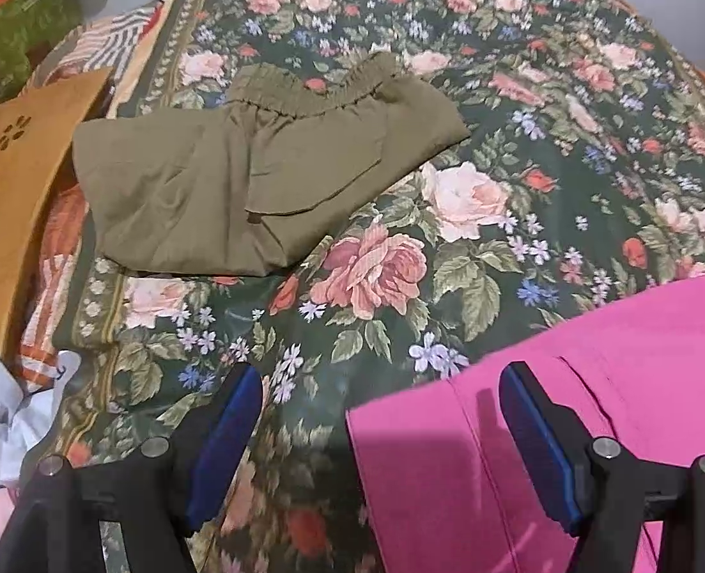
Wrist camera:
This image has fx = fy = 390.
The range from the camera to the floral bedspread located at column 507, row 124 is 24.3 cm.
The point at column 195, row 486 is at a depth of 6.8 cm.
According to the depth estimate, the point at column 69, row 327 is 23.4 cm from the camera.
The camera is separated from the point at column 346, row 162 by 28.3 cm.
